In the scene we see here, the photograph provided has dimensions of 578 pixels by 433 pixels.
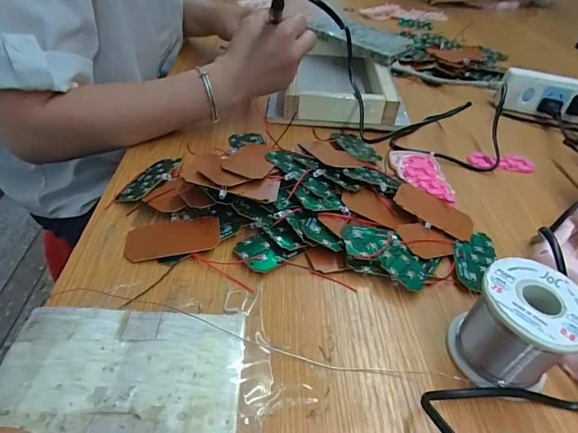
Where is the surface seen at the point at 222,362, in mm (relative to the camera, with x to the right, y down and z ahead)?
(-41, 90, 235)

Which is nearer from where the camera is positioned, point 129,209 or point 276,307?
point 276,307

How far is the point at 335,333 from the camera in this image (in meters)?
0.27

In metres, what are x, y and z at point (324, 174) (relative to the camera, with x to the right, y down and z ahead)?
(0.033, -0.040, 0.361)

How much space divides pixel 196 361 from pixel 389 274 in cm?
15.4

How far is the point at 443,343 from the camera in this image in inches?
10.45

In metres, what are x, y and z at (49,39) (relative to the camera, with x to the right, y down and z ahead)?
(-0.220, -0.163, 0.348)

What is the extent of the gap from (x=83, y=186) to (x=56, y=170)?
4.3 centimetres

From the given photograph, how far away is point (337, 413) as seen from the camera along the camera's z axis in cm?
22.5

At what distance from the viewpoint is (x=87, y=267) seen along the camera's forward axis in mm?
291

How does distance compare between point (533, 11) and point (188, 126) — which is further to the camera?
point (533, 11)

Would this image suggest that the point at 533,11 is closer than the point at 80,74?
No

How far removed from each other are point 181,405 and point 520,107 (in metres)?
0.61

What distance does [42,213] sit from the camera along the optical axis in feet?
1.90

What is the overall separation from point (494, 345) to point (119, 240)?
0.936 ft

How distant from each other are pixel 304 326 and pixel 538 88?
51.6 cm

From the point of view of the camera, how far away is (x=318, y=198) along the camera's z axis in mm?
336

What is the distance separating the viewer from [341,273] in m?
0.30

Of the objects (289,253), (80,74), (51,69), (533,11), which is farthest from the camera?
(533,11)

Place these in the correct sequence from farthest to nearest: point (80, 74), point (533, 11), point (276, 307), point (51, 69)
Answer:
point (533, 11)
point (80, 74)
point (51, 69)
point (276, 307)

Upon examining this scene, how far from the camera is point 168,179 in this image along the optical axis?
354mm

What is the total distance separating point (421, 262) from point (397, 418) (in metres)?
0.12

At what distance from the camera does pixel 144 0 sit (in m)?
0.47
